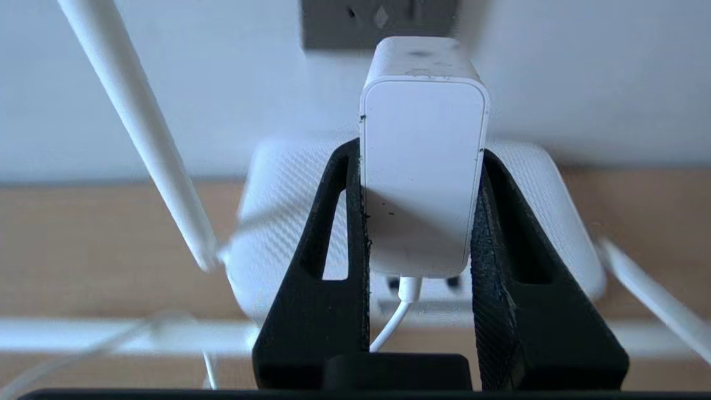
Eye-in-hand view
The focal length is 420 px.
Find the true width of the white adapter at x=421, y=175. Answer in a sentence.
Measured across, the white adapter at x=421, y=175 comes to 1.2 in.
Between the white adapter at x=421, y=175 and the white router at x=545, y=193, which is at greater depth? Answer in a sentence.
Between the white adapter at x=421, y=175 and the white router at x=545, y=193, the more distant from the lens is the white router.
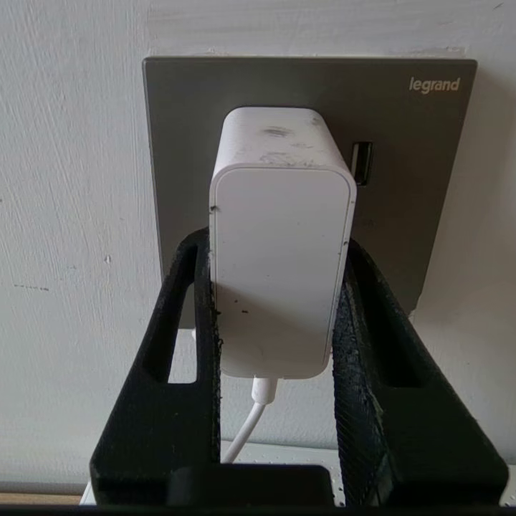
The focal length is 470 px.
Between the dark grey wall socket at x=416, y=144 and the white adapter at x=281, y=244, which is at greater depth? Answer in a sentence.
Between the dark grey wall socket at x=416, y=144 and the white adapter at x=281, y=244, the more distant from the lens is the dark grey wall socket.
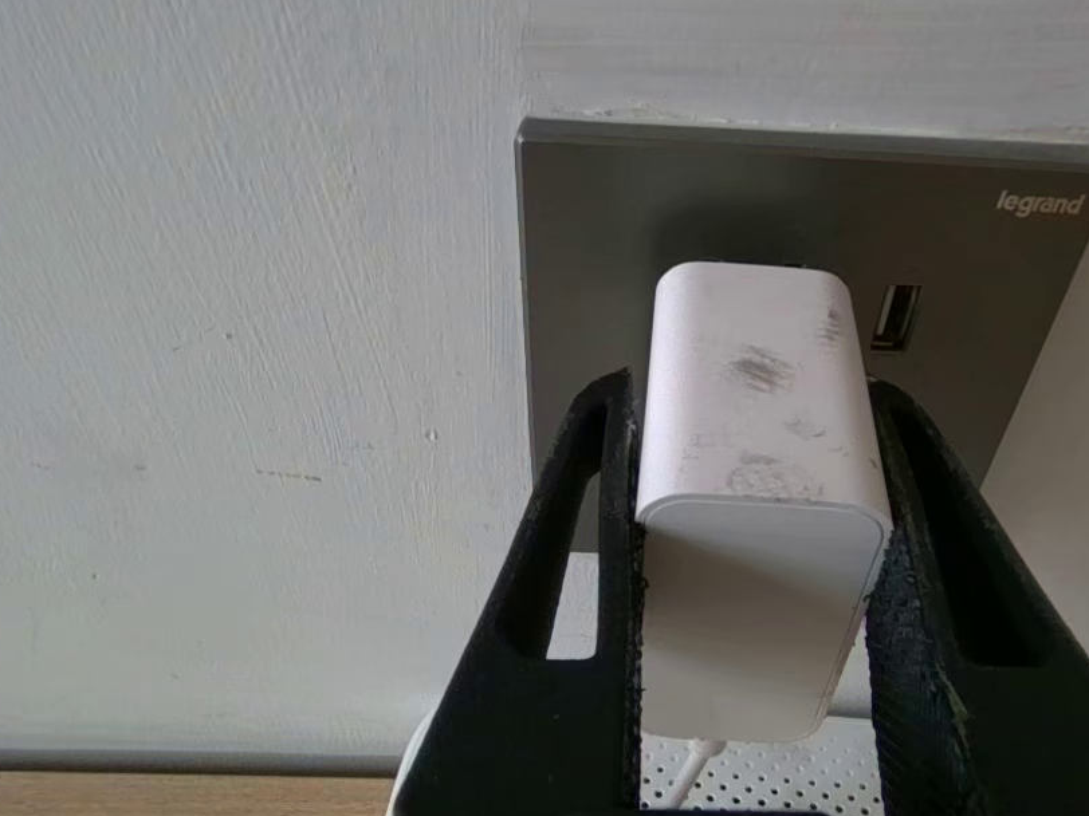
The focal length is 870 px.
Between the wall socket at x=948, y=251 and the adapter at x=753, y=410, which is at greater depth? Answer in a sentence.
Between the wall socket at x=948, y=251 and the adapter at x=753, y=410, the more distant from the lens is the wall socket.
